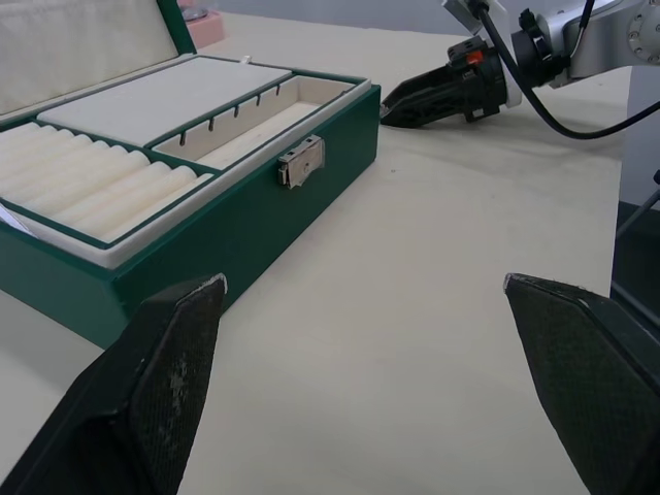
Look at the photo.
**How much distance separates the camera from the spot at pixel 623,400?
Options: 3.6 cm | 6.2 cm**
6.2 cm

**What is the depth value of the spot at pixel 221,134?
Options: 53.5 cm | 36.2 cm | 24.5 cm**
24.5 cm

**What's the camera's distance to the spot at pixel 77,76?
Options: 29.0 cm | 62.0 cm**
29.0 cm

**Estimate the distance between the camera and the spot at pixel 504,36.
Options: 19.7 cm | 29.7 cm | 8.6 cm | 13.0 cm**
29.7 cm

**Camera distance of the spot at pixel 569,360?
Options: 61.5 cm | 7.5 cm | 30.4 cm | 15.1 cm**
7.5 cm

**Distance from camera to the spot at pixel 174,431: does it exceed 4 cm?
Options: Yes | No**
Yes

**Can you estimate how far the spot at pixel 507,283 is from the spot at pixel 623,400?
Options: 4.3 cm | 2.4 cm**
4.3 cm

